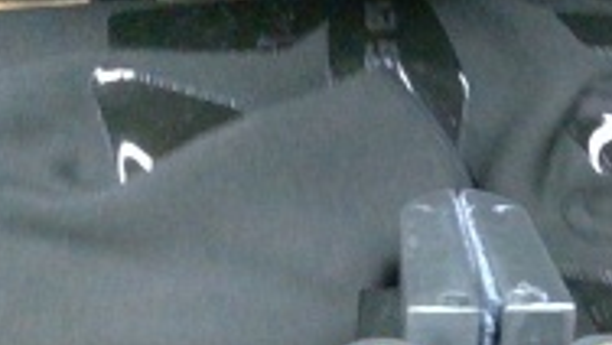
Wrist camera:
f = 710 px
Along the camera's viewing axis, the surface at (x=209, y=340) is 4 inches out.
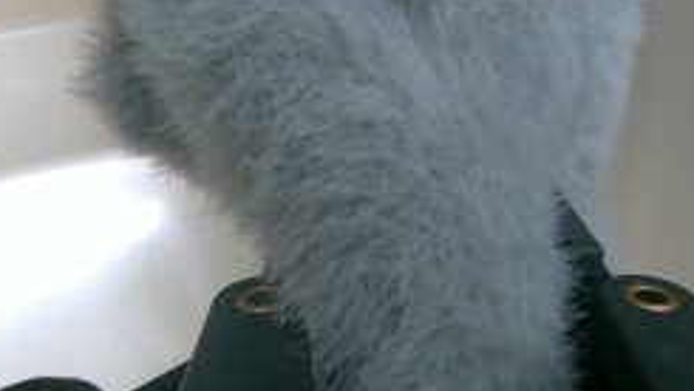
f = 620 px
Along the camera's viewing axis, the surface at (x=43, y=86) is 9 inches out.
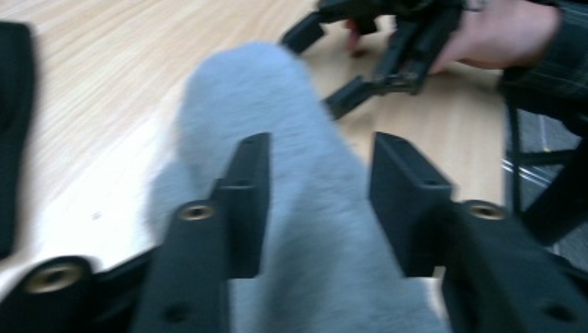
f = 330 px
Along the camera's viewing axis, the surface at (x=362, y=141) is 10 inches out.
